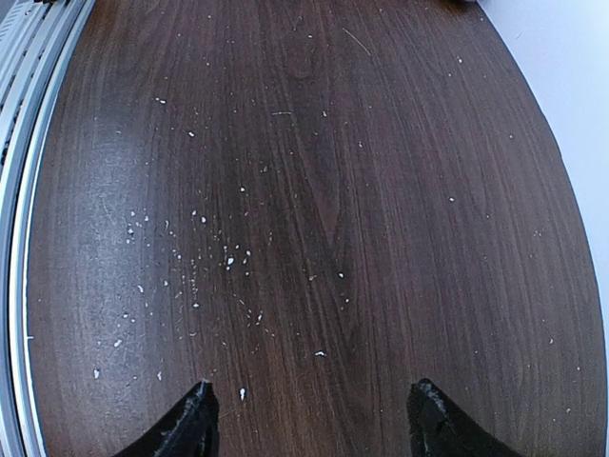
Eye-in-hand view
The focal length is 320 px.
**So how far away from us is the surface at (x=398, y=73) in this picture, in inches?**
That's 14.1in.

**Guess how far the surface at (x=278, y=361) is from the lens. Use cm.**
Estimated at 23.3cm.

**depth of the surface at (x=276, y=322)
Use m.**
Maybe 0.242m.

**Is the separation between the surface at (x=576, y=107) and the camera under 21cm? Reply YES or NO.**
NO

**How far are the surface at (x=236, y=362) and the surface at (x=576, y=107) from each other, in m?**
Best guess: 0.587m.

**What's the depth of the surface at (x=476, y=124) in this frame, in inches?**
About 14.5in.

